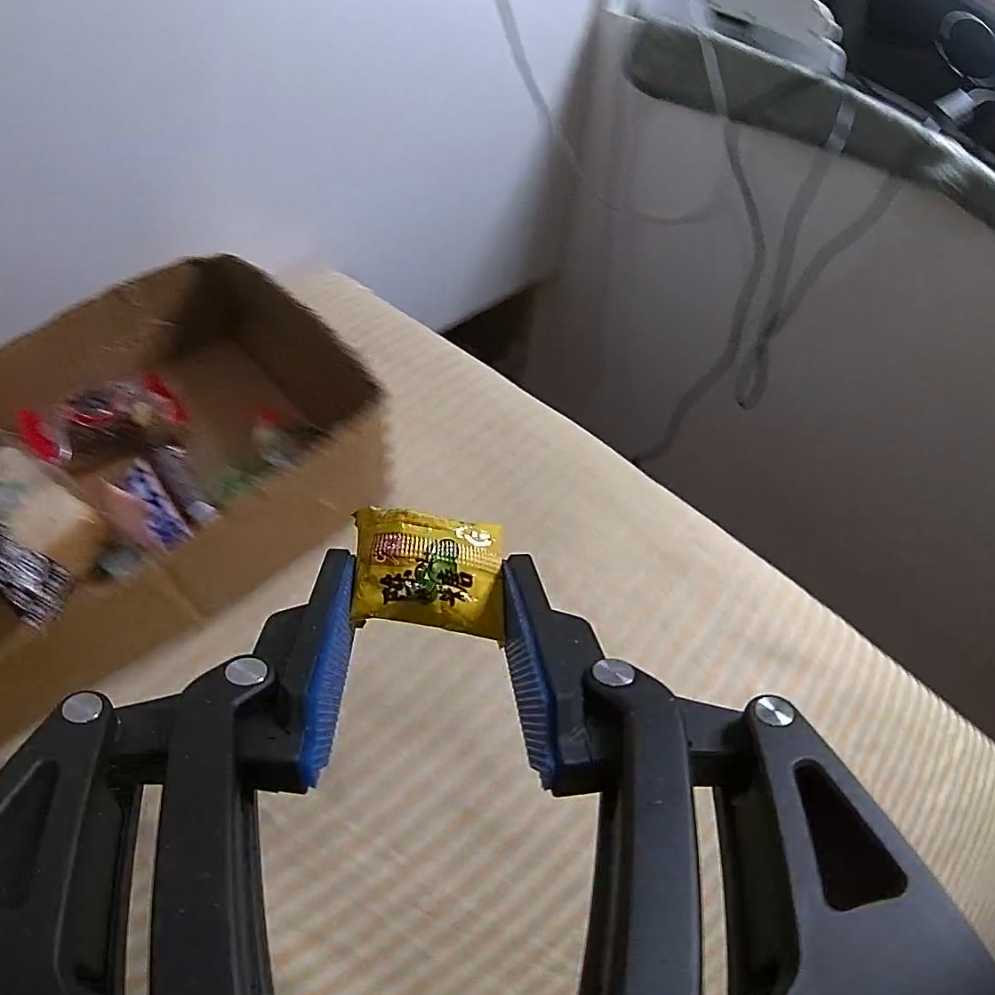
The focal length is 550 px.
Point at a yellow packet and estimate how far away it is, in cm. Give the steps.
Location: (425, 568)
Opposite edges: (356, 564), (498, 580)
Apparent span = √((498 − 356)² + (580 − 564)²) = 143 px
True span ≈ 2.9 cm
Distance from the camera = focal length × true span ÷ apparent span = 550 × 2.9 ÷ 143 = 11.2 cm
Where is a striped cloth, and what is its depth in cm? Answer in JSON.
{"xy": [425, 886], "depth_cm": 13.5}
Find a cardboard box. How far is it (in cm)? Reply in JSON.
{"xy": [237, 348], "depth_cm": 31.1}
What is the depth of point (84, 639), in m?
0.15
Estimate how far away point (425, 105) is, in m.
0.37
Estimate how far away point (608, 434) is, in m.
0.67
